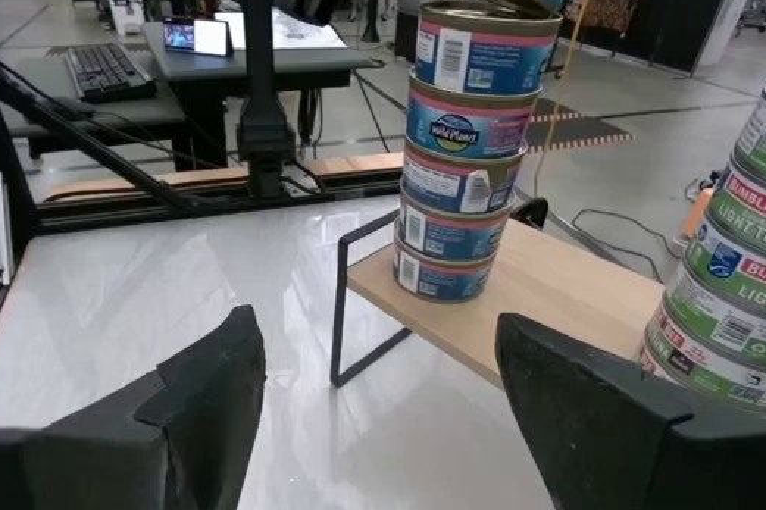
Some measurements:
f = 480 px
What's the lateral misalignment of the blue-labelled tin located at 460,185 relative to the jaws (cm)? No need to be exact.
right: 7 cm

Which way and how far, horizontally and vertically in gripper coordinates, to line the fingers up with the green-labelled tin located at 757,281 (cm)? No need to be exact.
right: 20 cm, then down: 4 cm

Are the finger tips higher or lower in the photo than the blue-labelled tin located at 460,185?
lower

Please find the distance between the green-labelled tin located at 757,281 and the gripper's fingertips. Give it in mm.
234 mm

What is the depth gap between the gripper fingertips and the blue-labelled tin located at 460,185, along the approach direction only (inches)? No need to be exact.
9 in

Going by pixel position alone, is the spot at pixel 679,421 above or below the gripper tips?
below

